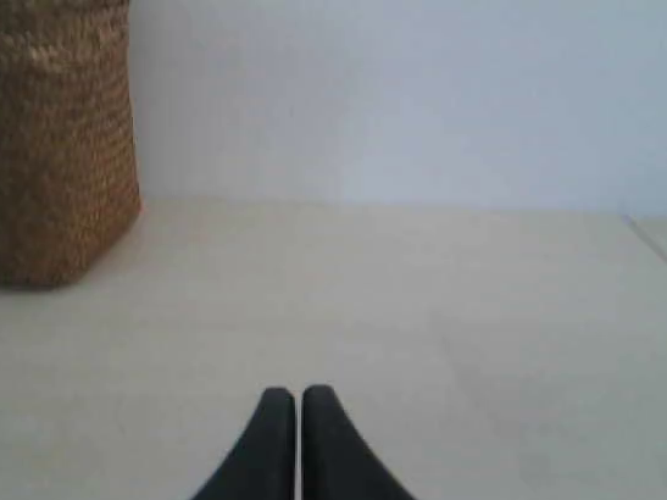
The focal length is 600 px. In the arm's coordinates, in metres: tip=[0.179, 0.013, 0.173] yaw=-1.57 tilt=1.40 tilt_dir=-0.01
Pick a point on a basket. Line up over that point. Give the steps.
Basket: at (26, 135)
Where the gripper would land: below the image
Gap right in the image ≈ -0.190 m
Gap up in the image ≈ 0.329 m
Image right, in the arm's axes = (cos(yaw), sin(yaw)) = (cos(-1.57), sin(-1.57)) = (0.001, -1.000)
Image up, in the arm's axes = (-sin(yaw), cos(yaw)) = (1.000, 0.001)
Move = gap right × image right + gap up × image up = -0.190 × (0.001, -1.000) + 0.329 × (1.000, 0.001) = (0.329, 0.190) m
Goal = tip + move = (0.179, 0.013) + (0.329, 0.190) = (0.508, 0.203) m
Length of the move = √(0.329² + 0.190²) = 0.380 m
Lined up before the move (within 0.02 m)? 0.380 ≥ 0.02, so no
